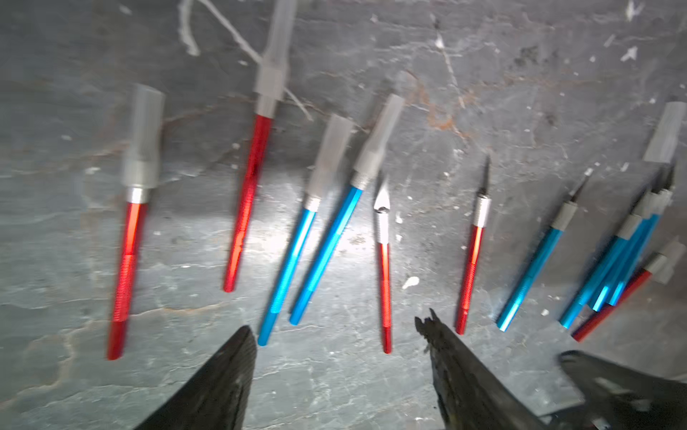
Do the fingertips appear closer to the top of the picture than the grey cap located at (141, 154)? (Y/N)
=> N.
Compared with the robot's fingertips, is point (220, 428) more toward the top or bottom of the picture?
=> Point (220, 428) is nearer the bottom of the picture than the robot's fingertips.
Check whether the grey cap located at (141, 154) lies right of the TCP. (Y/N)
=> N
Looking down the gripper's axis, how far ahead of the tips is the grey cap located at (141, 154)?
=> Close to 1.6 in.
